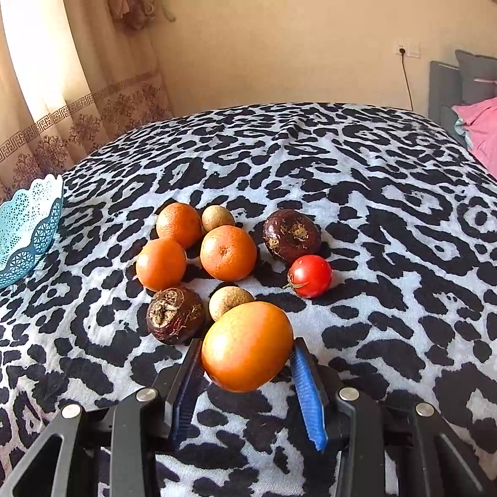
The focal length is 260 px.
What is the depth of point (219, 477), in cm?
10.4
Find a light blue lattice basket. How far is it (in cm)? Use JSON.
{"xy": [33, 231], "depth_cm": 20.9}
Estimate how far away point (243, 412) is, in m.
0.132
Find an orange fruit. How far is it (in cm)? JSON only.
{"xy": [248, 346], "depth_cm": 10.0}
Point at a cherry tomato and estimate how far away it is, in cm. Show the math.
Position in the image: (309, 275)
Edge pixels: (294, 291), (325, 260)
Span in the image = sqrt((325 - 294)**2 + (291 - 260)**2) = 44 px
True span ~ 2.8 cm
Depth = focal length * true span / span in the image = 260 * 2.8 / 44 = 16.5 cm
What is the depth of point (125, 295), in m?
0.199
